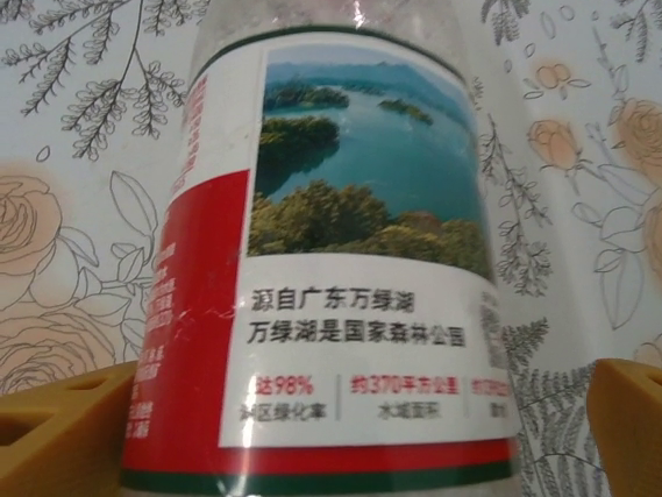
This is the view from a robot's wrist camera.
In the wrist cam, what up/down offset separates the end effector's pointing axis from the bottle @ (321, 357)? 34 millimeters up
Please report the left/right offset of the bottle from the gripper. 7 millimeters to the left
